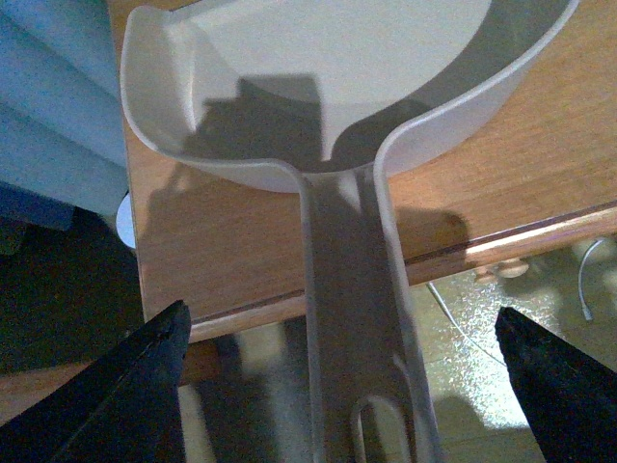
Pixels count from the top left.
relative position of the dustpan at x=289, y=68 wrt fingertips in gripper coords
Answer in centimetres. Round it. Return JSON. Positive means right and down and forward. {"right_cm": -2, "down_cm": -4, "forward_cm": 17}
